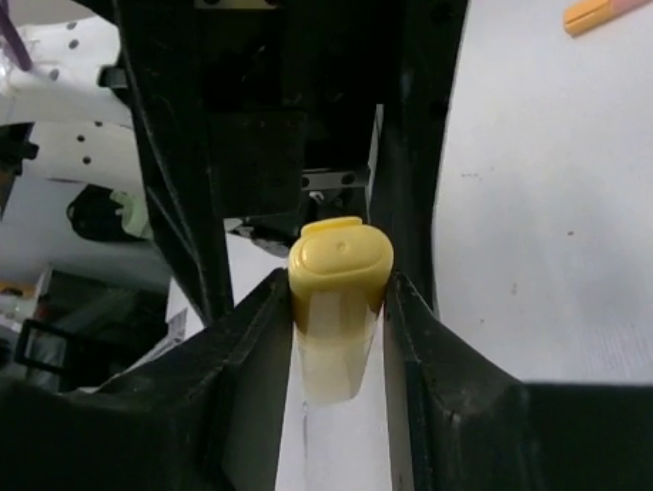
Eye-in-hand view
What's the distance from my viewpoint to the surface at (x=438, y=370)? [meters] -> It's 0.082 meters away.
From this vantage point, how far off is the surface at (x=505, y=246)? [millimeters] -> Depth: 465 millimeters.
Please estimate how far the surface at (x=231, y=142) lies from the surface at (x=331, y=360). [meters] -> Close to 0.080 meters.
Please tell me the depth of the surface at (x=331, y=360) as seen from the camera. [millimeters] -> 157 millimeters, roughly.
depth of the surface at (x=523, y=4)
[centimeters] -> Maybe 52.1 centimeters.
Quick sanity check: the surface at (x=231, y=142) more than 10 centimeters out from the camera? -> Yes
